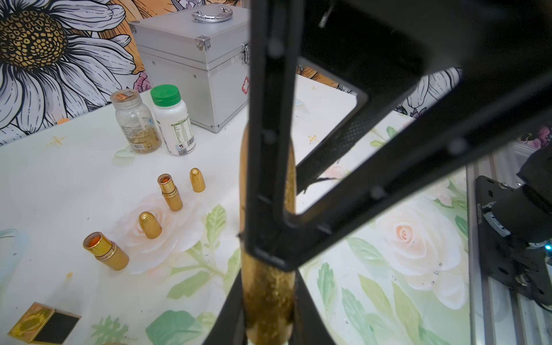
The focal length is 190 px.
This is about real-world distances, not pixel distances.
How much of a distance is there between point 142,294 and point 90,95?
46.3cm

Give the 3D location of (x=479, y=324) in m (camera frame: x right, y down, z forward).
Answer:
(0.240, 0.169, 0.222)

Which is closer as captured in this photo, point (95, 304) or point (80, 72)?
point (95, 304)

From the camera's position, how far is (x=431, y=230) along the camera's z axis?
29.8 cm

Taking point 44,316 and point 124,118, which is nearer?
point 44,316

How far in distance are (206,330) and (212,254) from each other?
0.072 metres

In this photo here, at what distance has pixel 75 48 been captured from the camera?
1.293 feet

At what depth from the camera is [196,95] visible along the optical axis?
0.366m

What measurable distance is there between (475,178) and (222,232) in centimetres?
48.0

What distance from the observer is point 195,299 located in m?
0.218

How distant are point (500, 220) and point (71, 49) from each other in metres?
0.807

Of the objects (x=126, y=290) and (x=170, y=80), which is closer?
(x=126, y=290)

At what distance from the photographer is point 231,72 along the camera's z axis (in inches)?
14.87

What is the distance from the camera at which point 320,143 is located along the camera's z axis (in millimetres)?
90

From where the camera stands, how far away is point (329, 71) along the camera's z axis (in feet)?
0.267

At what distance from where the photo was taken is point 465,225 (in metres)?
0.307

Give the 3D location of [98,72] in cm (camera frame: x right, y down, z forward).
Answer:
(-39.2, -20.1, 44.2)

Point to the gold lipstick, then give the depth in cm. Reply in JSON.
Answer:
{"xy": [269, 301], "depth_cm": 7.1}
